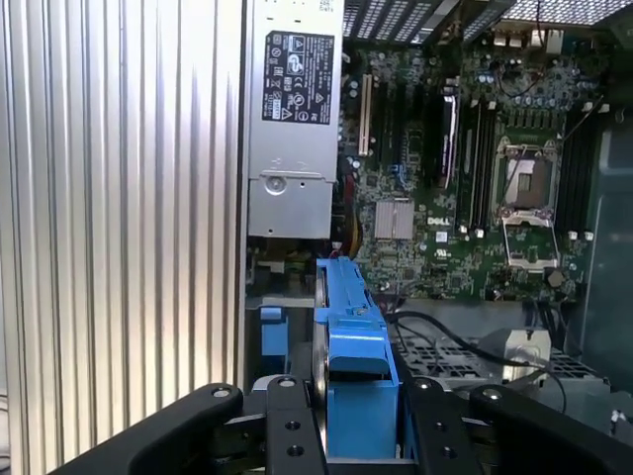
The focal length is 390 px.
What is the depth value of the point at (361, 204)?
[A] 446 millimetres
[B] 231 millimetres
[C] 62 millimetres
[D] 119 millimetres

A

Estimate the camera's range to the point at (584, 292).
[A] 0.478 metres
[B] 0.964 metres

A

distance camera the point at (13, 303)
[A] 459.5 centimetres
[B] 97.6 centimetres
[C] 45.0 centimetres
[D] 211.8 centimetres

C

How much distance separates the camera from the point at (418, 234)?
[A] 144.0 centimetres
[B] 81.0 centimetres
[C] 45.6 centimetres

C

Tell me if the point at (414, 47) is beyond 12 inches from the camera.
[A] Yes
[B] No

A

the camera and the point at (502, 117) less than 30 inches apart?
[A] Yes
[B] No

A

